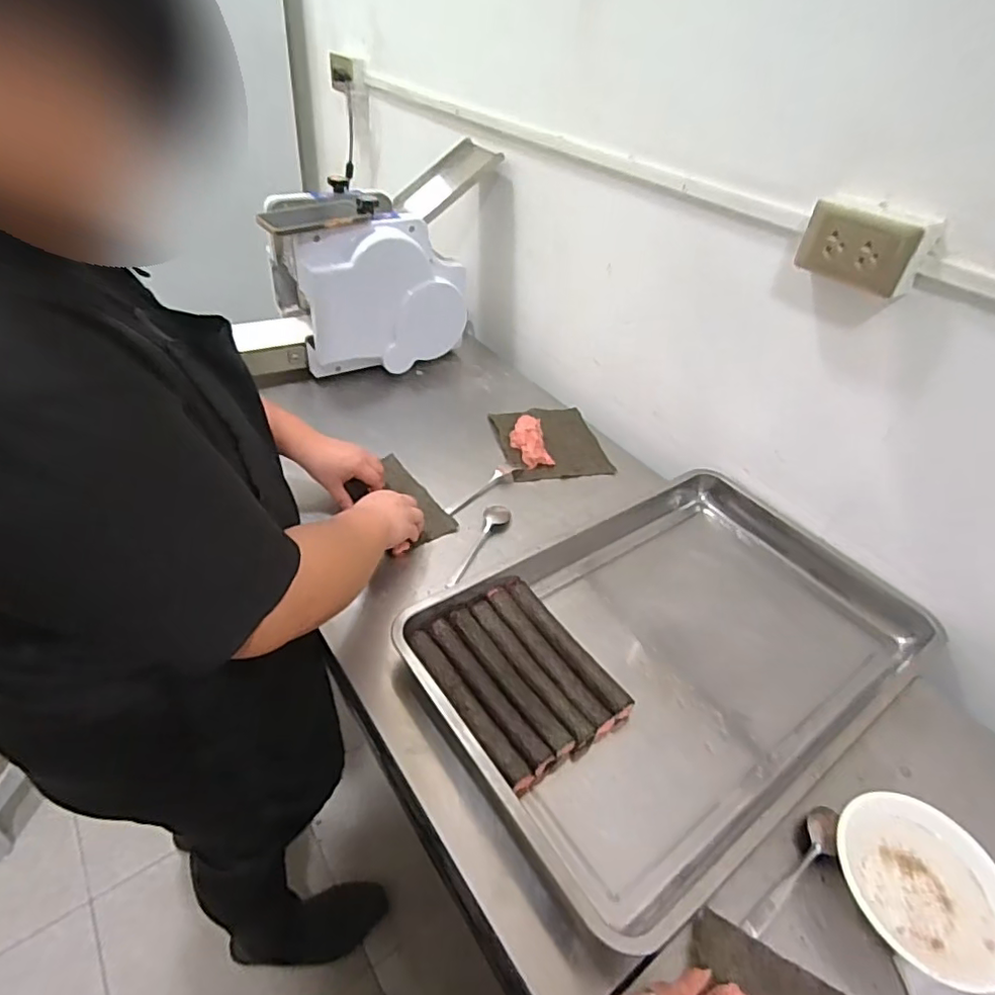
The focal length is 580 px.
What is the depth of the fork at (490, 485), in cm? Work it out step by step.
Opposite edges: (448, 514), (518, 467)
True size: about 13.4 cm
Size in the image = sqrt((518 - 448)^2 + (514 - 467)^2) = 84 px
Depth = focal length * true size / size in the image = 580 * 13.4 / 84 = 92.5 cm
